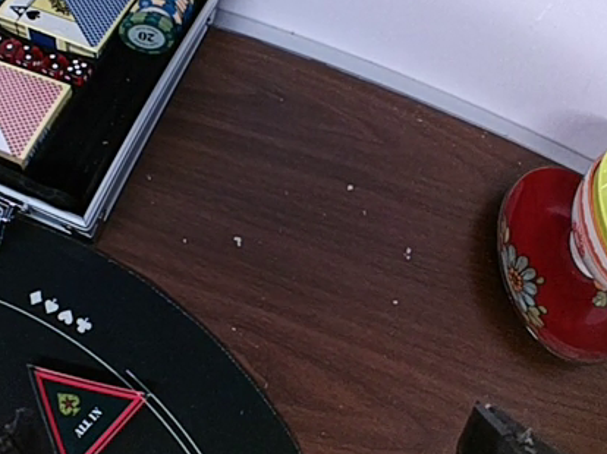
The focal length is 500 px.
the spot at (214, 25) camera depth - 38.5 cm
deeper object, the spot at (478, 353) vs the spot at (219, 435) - the spot at (478, 353)
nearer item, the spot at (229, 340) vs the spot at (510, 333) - the spot at (229, 340)
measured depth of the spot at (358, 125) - 35.8 cm
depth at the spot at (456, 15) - 34.3 cm
